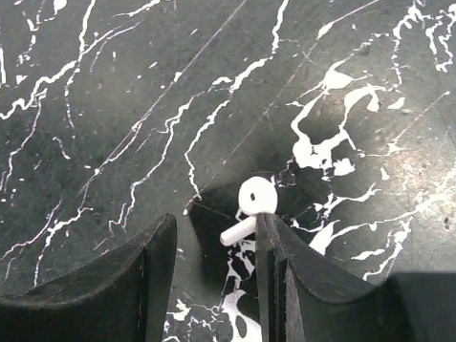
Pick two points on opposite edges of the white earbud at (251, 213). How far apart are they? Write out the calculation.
Real size: about 2.6 cm
Edge pixels: (241, 239), (266, 180)
Size in pixels = sqrt((266 - 241)^2 + (239 - 180)^2) = 64 px
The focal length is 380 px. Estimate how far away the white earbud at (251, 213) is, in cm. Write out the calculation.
Depth = focal length * real size / size in pixels = 380 * 2.6 / 64 = 15.4 cm
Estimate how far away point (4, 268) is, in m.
0.20
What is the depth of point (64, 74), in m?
0.18
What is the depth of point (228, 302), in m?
0.17
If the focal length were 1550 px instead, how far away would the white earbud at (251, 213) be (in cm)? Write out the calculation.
Depth = focal length * real size / size in pixels = 1550 * 2.6 / 64 = 63.0 cm
